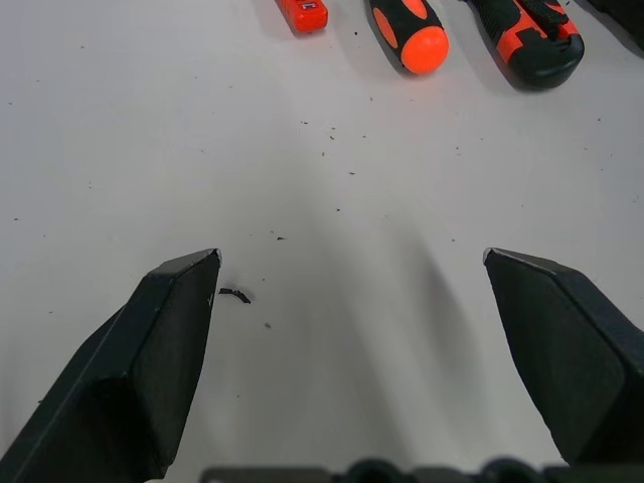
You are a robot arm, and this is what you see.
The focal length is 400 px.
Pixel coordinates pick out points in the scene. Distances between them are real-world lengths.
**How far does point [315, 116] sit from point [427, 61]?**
Just about 2.2 inches.

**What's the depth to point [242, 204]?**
The camera is 5.9 inches from point [242, 204].

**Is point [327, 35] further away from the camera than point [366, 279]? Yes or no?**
Yes

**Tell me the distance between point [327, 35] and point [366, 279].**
My estimate is 4.9 inches.

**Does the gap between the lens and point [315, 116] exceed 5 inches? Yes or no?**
Yes

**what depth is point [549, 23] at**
Estimated at 7.2 inches.

